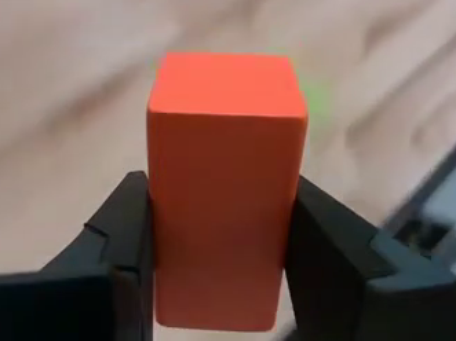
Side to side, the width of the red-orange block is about 2.9 cm.
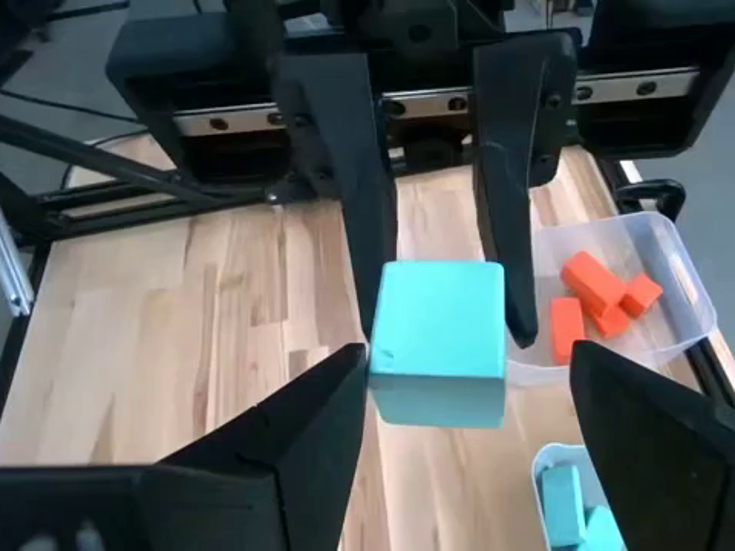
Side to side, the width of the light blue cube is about 3.0 cm.
